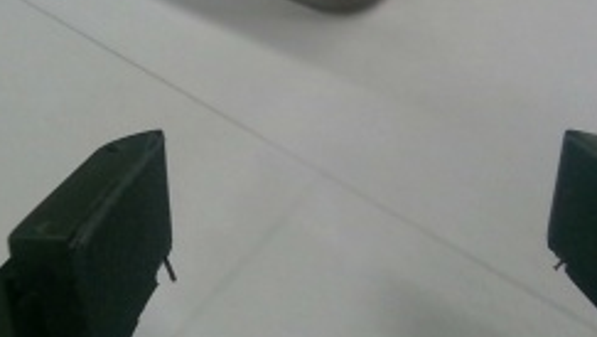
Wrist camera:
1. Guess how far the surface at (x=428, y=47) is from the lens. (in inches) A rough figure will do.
about 8 in
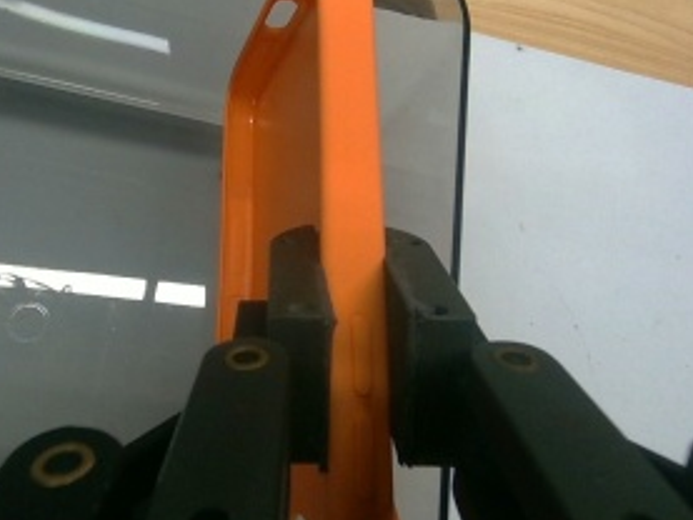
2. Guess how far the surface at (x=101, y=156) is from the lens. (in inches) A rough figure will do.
about 7 in
